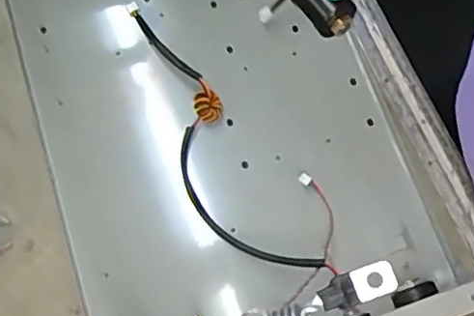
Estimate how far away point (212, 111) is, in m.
0.55
